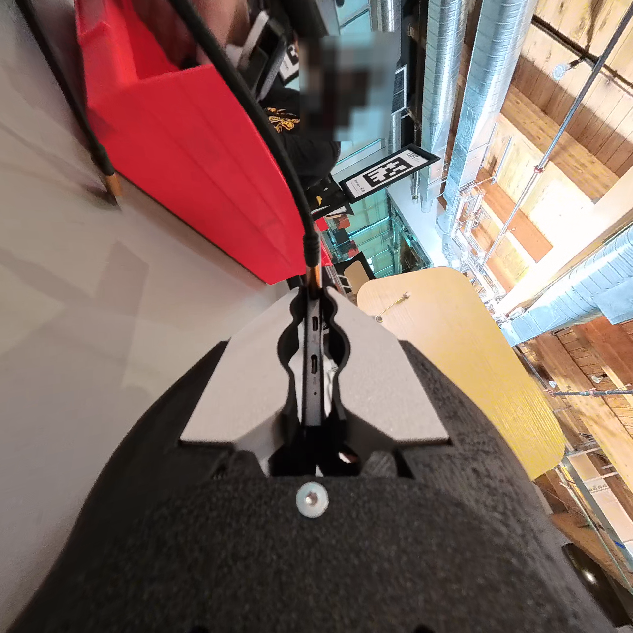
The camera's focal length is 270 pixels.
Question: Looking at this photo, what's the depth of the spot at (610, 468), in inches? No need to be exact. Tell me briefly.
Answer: The range from the camera to the spot at (610, 468) is 158 in.

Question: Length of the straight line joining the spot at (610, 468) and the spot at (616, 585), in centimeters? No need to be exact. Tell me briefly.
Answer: Going straight from the spot at (610, 468) to the spot at (616, 585) covers 233 cm.

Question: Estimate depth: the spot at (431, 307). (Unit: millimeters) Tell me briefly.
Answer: In camera coordinates, the spot at (431, 307) has a depth of 446 mm.

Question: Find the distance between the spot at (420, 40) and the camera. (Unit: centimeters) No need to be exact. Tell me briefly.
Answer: Looking through the camera, the spot at (420, 40) is about 381 cm away.

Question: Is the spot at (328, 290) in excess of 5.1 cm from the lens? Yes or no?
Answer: yes

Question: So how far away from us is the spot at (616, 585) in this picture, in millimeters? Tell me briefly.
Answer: The camera sees the spot at (616, 585) at a depth of 4456 mm.

